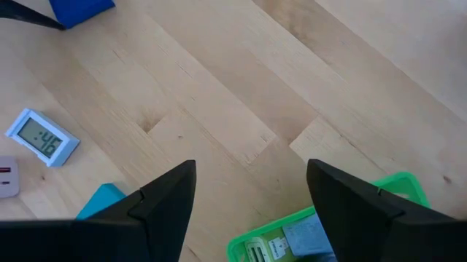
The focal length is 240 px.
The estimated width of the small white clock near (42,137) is 1.4 inches.
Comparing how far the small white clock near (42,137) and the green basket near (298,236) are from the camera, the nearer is the green basket.
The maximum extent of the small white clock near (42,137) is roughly 2.6 inches.
